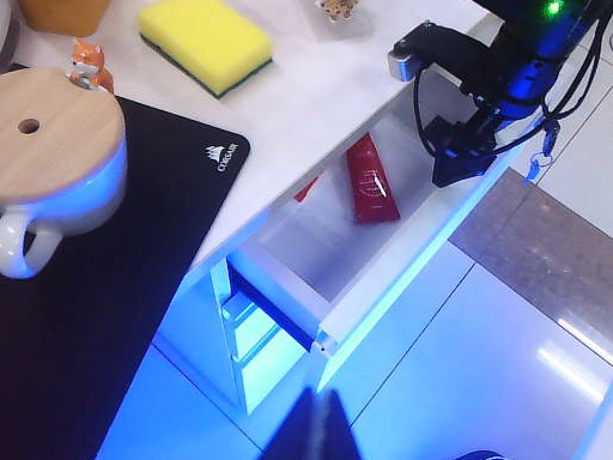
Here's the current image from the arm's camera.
The sponge at (214,43) measures 2.8 in across.
The longest measurement of the sponge at (214,43) is around 4.1 in.
